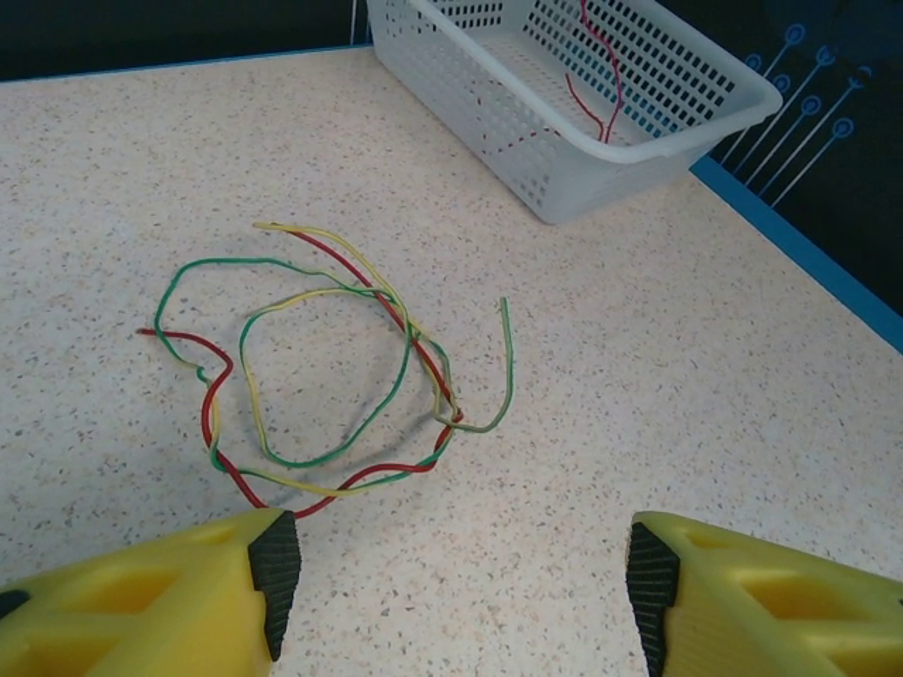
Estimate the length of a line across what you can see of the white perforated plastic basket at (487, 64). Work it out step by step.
Actual span ≈ 29.1 cm
Opposite edges: (432, 111), (775, 111)
Apparent span = 775 - 432 = 343 px
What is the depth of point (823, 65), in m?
0.500
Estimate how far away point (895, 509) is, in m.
0.367
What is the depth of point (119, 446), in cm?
27.9
